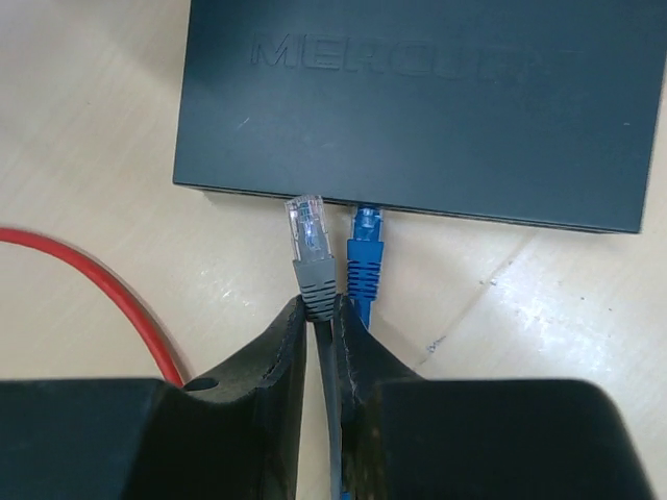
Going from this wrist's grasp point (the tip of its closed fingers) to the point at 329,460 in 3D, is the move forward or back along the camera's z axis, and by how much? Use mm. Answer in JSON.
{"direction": "forward", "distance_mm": 22}

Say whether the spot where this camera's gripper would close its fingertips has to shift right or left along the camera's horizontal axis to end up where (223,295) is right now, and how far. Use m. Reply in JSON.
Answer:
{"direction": "left", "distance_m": 0.042}

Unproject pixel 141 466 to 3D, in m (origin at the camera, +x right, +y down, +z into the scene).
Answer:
(-0.015, 0.017, 0.032)

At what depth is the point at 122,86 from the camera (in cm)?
17.6

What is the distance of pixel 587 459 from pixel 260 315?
152 mm

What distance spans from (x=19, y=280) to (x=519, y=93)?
0.220 metres

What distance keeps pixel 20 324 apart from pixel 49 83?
10.9 centimetres

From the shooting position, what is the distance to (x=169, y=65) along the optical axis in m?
0.174

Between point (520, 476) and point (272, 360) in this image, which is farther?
point (272, 360)

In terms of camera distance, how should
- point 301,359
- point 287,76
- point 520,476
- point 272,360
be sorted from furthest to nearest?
point 287,76, point 301,359, point 272,360, point 520,476

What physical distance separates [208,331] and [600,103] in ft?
0.552

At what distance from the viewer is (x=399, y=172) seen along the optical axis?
0.462 feet

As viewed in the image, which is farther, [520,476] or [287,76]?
[287,76]

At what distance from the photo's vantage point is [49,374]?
184mm

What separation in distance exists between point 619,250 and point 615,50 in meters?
0.072

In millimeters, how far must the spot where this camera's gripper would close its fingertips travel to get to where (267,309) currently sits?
33

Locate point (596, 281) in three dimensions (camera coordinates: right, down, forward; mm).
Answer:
(101, 11, 158)

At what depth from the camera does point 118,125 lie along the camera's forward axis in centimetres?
17.7

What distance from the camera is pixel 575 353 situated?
16.0cm

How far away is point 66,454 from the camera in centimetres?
3.1

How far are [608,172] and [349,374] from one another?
4.46 inches

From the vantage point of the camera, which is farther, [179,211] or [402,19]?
[179,211]

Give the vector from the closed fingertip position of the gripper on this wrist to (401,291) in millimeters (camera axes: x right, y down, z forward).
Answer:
(32, -4, 17)

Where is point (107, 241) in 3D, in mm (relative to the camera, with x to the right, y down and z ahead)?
(-100, -5, 179)

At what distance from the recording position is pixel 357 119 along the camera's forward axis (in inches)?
5.58

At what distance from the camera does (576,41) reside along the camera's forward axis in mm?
133

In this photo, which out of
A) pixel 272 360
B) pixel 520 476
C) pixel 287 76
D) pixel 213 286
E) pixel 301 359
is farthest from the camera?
pixel 213 286
